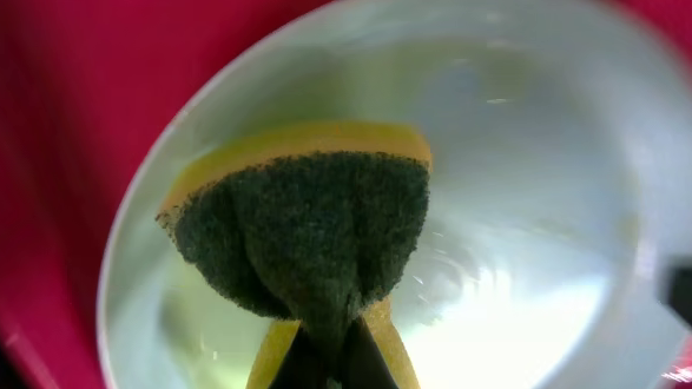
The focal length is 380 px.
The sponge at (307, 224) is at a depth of 7.4 centimetres.
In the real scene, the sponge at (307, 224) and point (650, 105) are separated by 11.7 centimetres, point to point.
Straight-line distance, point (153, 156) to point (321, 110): 4.7 centimetres.
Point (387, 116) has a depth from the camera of 10.3 centimetres.
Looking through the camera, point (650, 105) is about 12.0 centimetres away.
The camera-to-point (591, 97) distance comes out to 11.7 centimetres.
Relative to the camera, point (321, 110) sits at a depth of 9.6 centimetres.
